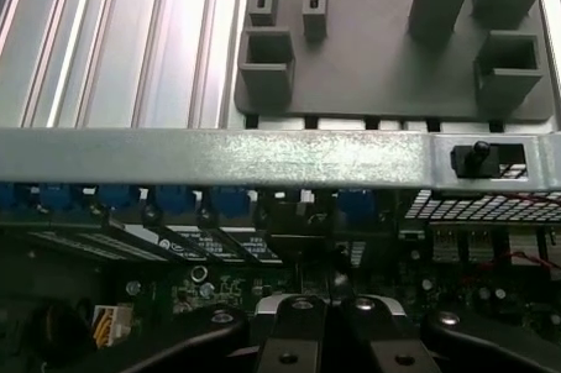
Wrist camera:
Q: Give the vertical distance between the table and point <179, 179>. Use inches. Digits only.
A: 6.7
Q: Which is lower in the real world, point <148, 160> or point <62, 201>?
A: point <62, 201>
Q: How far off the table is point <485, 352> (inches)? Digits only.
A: 7.7
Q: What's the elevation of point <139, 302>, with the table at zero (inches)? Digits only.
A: 0.8
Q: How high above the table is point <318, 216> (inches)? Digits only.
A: 5.1
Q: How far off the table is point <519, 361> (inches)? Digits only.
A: 7.8
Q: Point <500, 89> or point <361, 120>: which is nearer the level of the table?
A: point <361, 120>
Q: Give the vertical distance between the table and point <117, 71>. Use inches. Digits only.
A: 0.0
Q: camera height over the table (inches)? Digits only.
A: 11.7
